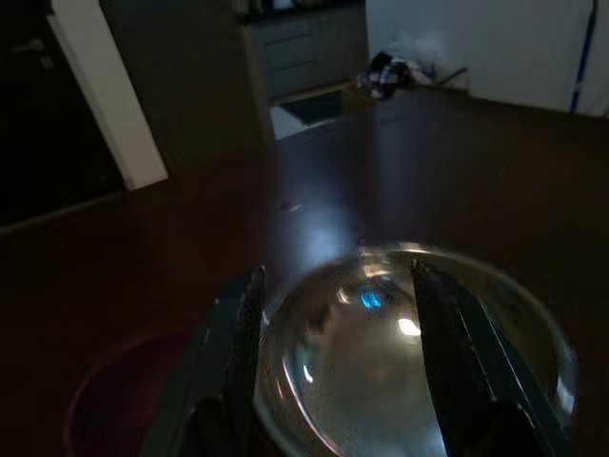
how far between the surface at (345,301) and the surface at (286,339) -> Around 49 millimetres.
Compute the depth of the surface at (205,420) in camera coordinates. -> Around 64 millimetres.
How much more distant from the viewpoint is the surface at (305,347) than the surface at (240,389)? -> Around 164 millimetres.
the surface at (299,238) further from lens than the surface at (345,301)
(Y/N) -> Y.
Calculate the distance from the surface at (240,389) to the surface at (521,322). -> Around 222 millimetres.
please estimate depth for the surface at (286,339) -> Around 238 millimetres.
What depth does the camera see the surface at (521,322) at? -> Around 239 millimetres.
